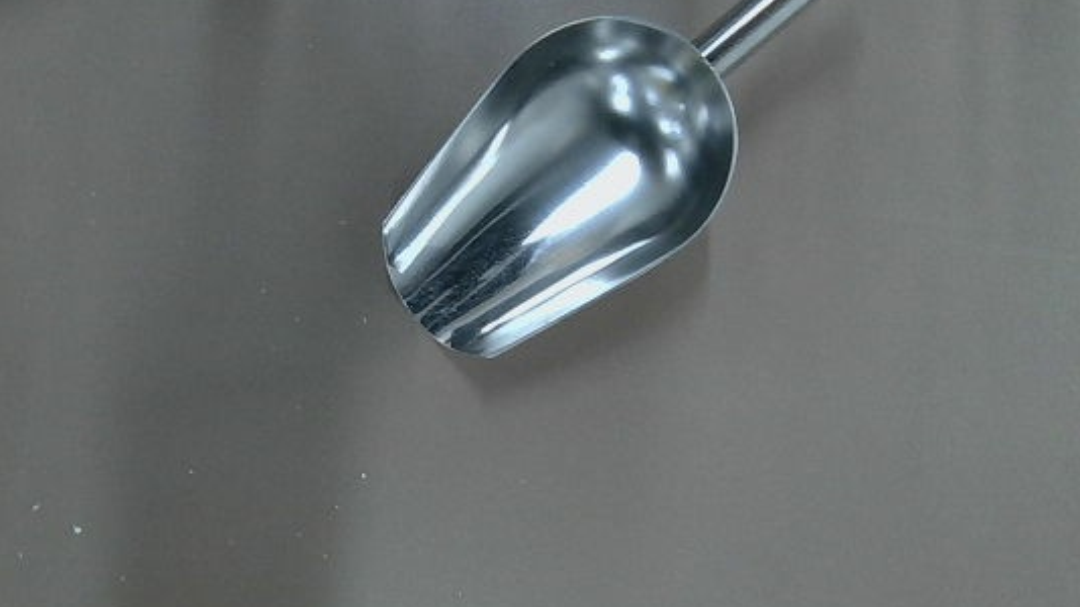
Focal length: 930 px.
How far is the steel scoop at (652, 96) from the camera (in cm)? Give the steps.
Actual size ≈ 8.2 cm
Endpoints: (604, 16), (716, 203)
Size in pixels = sqrt((716 - 604)^2 + (203 - 16)^2) = 218 px
Depth = focal length * actual size / size in pixels = 930 * 8.2 / 218 = 35.0 cm
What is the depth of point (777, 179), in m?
0.39
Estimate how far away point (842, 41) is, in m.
0.39
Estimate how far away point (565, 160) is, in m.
0.36
